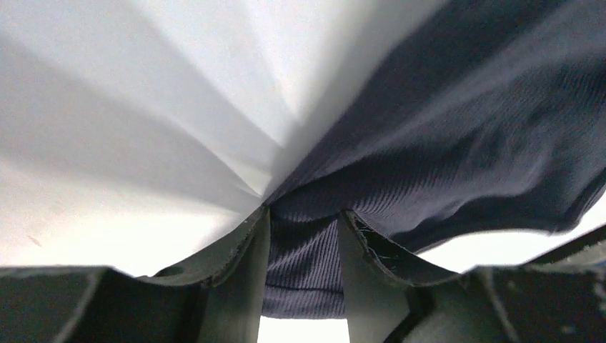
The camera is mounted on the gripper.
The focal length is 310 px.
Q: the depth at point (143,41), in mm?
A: 90 millimetres.
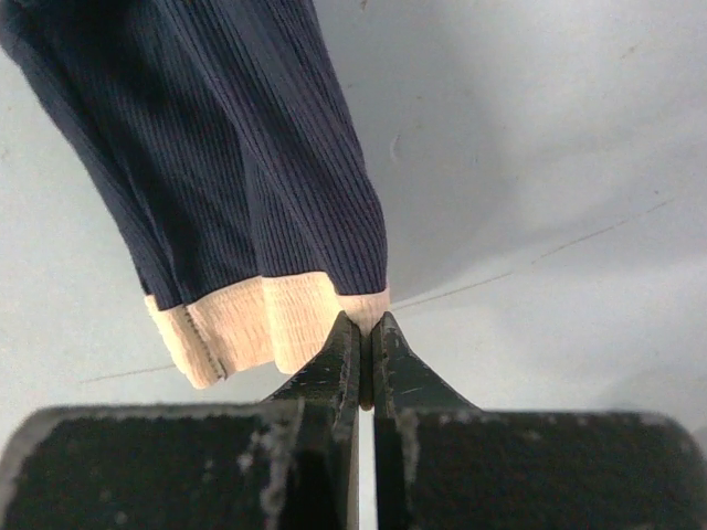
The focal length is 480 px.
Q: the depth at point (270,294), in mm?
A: 171 millimetres.
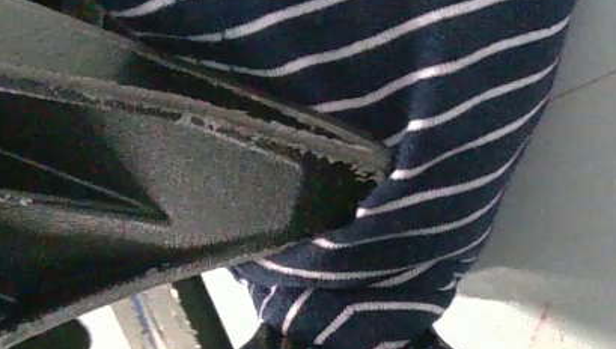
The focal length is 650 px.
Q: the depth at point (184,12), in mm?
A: 95 millimetres.
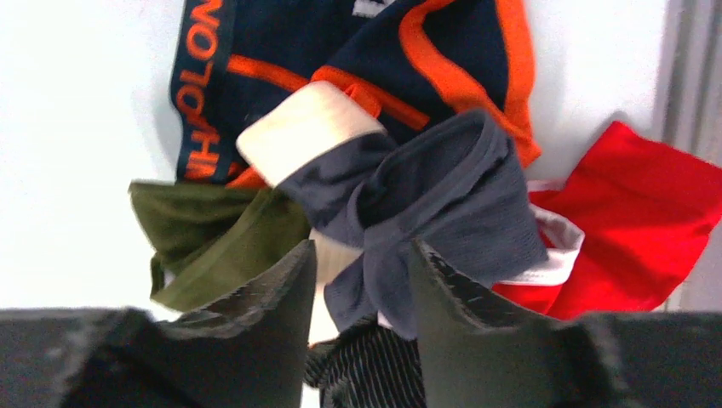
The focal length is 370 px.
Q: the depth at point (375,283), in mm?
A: 172 millimetres.
